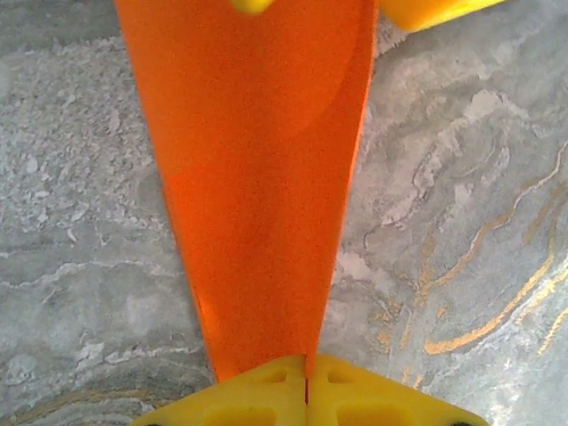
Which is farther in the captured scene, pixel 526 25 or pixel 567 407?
pixel 526 25

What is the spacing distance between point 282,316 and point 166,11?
8.8cm

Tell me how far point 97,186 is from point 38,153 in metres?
0.018

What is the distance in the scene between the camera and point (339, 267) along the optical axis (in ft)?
0.368

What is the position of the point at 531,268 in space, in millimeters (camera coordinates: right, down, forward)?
(65, 15, 115)

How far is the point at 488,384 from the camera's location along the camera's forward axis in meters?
0.108

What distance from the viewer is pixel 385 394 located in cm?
7.1

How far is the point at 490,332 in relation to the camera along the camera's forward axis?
0.111 m

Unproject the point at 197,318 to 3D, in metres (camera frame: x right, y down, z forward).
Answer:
(-0.021, 0.025, 0.107)

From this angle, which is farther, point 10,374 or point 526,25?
point 526,25

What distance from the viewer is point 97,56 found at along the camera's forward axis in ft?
0.398

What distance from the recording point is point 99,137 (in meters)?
0.116

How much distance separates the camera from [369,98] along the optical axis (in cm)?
12.4

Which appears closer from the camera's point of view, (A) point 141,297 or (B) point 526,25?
(A) point 141,297

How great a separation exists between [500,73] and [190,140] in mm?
91

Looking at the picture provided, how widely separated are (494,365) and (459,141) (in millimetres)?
59

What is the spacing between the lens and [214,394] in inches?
2.89

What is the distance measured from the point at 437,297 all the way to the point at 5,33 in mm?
134

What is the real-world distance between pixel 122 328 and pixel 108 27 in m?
0.081

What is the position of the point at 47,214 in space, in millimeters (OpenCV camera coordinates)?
(-58, 0, 111)

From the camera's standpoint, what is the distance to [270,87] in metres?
0.117
